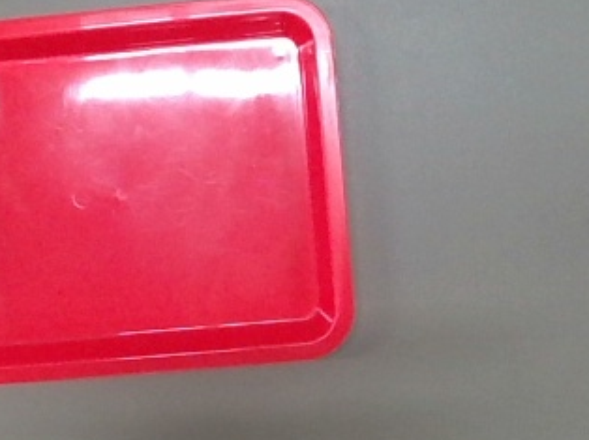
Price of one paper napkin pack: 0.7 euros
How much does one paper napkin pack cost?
One paper napkin pack costs 0.7 euros.
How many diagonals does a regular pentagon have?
A regular pentagon has five diagonals.
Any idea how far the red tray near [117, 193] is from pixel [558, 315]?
347 millimeters.
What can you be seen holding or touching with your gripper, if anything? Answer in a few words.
Nothing that can be seen
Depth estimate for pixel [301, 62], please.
539 millimeters.
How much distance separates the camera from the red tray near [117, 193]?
543 millimeters.
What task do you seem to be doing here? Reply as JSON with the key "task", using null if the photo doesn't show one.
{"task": null}
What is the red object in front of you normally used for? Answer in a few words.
Holding or carrying items
